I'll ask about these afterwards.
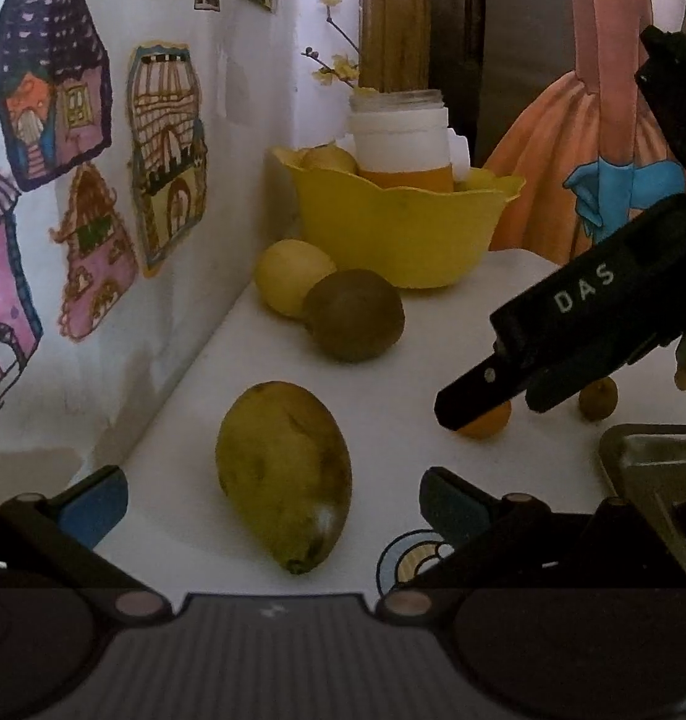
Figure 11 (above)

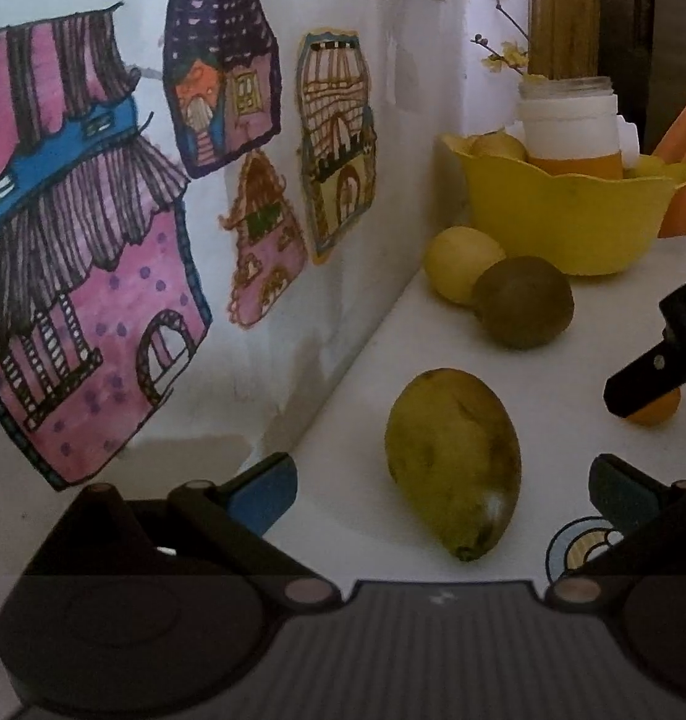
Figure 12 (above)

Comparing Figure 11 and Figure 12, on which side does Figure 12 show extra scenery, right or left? left
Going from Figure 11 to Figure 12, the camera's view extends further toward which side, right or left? left
